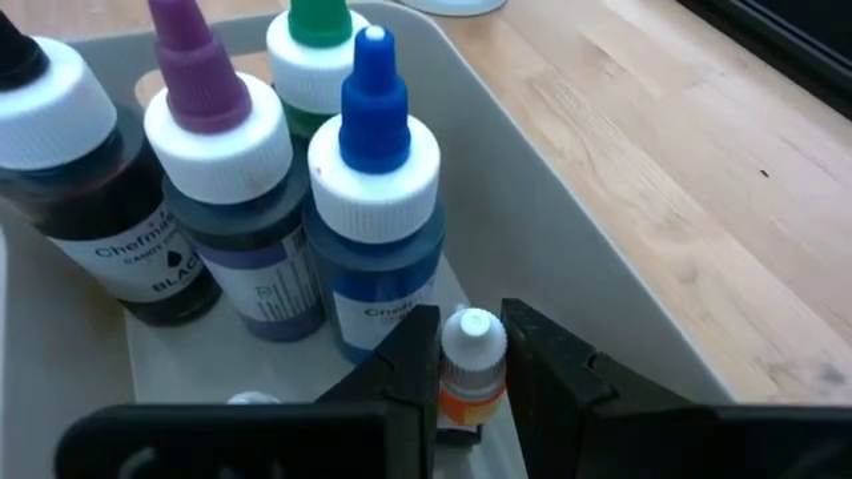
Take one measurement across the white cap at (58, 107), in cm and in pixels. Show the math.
True size: about 2.6 cm
Edge pixels: (58, 43), (58, 165)
Apparent size = 165 - 43 = 122 px
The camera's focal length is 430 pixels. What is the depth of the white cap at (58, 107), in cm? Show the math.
Distance = focal length * true size / apparent size = 430 * 2.6 / 122 = 9.2 cm
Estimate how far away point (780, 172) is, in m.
0.246
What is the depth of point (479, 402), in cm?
9.7
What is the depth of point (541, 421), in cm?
7.6
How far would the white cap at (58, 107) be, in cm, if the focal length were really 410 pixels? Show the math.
Distance = focal length * true size / apparent size = 410 * 2.6 / 122 = 8.7 cm
